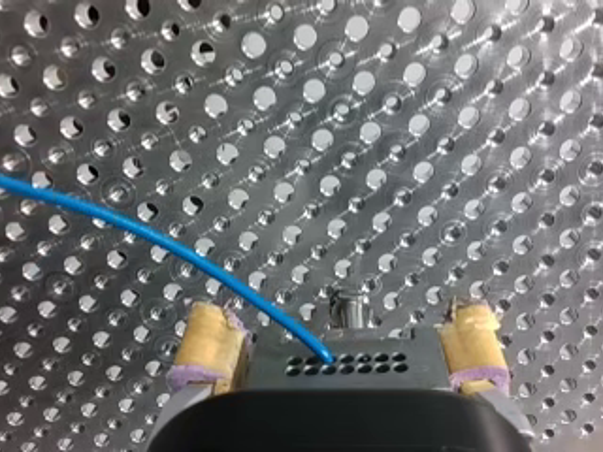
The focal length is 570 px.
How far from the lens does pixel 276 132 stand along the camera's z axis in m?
0.232

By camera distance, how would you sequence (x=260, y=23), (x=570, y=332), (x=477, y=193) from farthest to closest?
(x=570, y=332), (x=477, y=193), (x=260, y=23)

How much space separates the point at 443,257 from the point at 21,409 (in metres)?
0.224

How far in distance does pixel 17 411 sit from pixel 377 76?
243mm

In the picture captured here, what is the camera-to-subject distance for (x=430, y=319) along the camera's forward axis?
0.263 metres

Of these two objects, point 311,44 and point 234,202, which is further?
point 234,202

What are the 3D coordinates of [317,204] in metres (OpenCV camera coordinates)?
(0.007, -0.009, 0.243)

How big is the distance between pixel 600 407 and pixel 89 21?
0.292 meters

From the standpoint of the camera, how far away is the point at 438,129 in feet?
0.747

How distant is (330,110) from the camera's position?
0.228 metres

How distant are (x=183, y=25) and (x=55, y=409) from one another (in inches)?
7.97

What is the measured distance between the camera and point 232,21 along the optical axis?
217 mm

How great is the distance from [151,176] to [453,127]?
0.126m

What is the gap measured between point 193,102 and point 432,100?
95 millimetres

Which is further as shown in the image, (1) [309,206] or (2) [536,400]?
(2) [536,400]

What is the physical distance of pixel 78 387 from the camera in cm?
28.7

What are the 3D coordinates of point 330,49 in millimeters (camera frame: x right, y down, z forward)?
(11, -67, 219)

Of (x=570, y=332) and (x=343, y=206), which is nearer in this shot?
(x=343, y=206)

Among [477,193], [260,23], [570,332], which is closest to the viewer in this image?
[260,23]

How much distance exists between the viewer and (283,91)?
22.6 centimetres

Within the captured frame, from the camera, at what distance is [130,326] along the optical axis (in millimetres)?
272

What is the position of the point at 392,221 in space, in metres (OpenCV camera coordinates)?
(0.040, -0.002, 0.244)

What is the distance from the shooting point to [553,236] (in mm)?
245
